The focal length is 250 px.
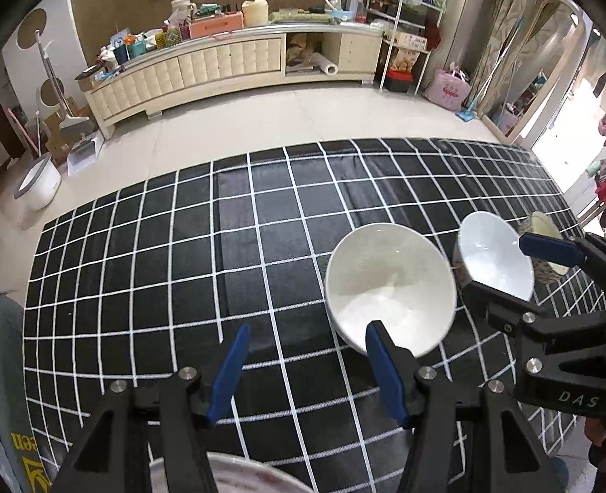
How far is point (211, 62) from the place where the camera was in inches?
38.09

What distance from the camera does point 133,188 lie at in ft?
0.949

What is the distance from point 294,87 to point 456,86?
3.554 ft

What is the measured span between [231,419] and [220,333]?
0.263 feet

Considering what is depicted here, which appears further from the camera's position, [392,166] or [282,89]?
[282,89]

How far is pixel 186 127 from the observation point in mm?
1055

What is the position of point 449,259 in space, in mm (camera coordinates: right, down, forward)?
(172, 14, 255)

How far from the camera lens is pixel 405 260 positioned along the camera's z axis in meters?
0.212

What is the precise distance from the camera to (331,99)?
1212 mm

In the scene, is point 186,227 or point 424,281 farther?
point 186,227

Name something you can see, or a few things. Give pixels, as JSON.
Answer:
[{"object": "plate", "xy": [241, 485]}, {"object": "small bowl", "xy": [546, 226]}]

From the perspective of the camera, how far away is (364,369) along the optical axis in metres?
0.197

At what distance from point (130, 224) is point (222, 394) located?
280 mm

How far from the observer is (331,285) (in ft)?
0.608

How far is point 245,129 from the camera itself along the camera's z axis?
1041 mm

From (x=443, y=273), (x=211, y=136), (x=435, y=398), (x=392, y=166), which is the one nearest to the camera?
(x=435, y=398)

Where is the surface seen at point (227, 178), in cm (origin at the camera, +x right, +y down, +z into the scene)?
(-9.5, -8.7, 29.7)

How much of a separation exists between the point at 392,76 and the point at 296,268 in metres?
1.598
